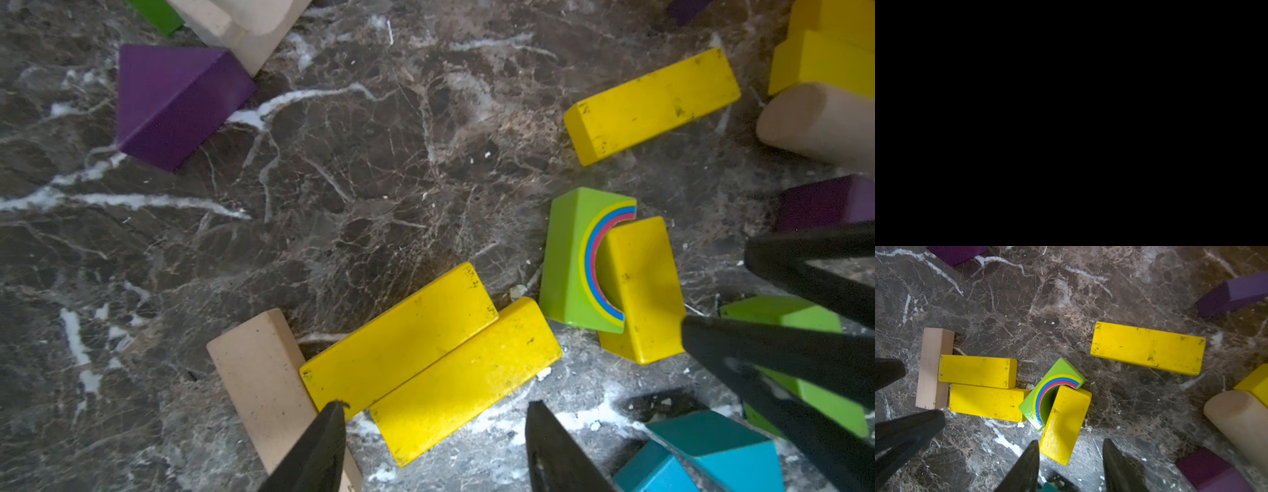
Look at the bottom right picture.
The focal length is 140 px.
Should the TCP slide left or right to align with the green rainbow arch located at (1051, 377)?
left
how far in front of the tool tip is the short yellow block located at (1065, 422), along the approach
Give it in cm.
2 centimetres
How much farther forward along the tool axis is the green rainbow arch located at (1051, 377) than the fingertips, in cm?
4 centimetres
